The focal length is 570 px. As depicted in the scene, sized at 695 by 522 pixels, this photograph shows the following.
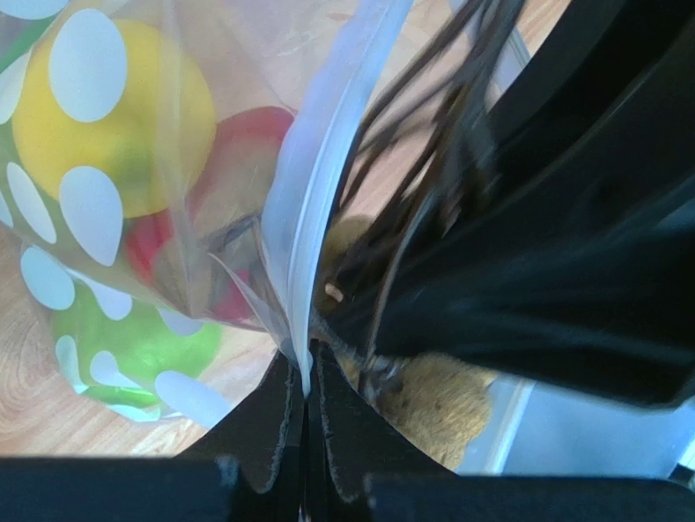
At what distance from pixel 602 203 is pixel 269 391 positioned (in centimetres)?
6.5

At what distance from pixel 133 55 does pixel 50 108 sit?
2.9 centimetres

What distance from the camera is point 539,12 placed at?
1.550ft

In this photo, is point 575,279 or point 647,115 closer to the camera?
point 647,115

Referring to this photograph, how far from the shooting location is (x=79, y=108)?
163 mm

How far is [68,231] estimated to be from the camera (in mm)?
170

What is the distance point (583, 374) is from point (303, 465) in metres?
0.081

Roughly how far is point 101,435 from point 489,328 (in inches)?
10.56

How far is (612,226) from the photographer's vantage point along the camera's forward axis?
3.53 inches

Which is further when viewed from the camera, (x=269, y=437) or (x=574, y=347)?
(x=574, y=347)

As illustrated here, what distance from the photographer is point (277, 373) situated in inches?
4.58

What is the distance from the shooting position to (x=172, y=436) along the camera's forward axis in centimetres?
34.3

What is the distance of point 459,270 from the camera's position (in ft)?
0.373

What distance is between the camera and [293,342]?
0.126 metres

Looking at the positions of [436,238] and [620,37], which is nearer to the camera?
[620,37]

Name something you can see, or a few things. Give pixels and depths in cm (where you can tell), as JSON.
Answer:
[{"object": "yellow lemon", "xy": [116, 111], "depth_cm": 16.4}, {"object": "pale zipper", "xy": [321, 197]}]

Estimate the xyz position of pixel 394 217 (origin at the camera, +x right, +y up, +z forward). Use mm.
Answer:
(10, 10, 134)

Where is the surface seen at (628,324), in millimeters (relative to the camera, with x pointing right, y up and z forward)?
(56, -13, 117)
